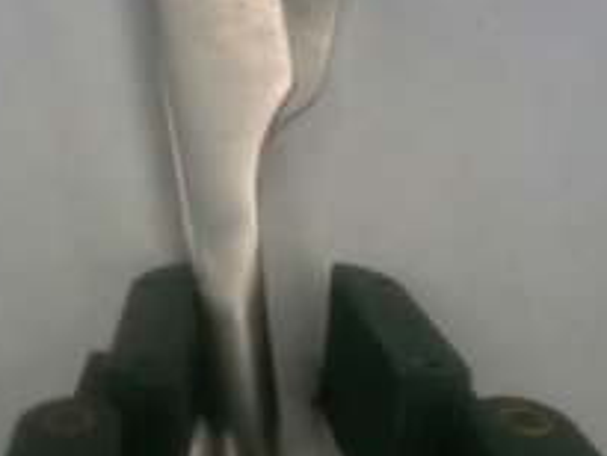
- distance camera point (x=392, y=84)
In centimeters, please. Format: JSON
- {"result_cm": 12.0}
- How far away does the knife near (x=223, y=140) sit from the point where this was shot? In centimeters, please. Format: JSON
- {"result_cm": 10.0}
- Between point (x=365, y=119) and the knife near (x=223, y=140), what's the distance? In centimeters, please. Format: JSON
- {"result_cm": 3.0}
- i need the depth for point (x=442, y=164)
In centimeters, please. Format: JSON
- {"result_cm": 11.9}
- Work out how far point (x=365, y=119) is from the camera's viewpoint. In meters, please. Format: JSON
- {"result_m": 0.119}
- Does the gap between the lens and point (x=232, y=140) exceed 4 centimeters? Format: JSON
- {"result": true}
